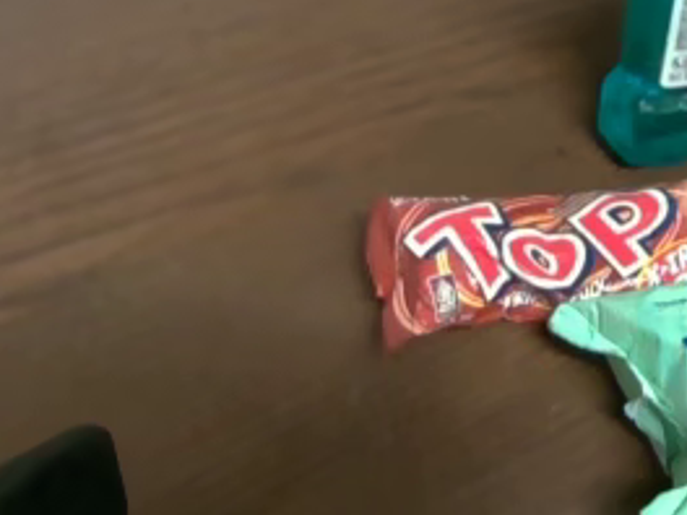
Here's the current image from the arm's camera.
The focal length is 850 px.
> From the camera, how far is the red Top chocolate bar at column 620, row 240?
It's 10.0 in away.
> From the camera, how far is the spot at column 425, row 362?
It's 10.3 in away.
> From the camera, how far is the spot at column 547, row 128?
It's 12.3 in away.
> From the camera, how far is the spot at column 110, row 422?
It's 10.4 in away.
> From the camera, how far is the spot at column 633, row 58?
It's 10.6 in away.
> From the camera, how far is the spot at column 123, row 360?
It's 10.9 in away.
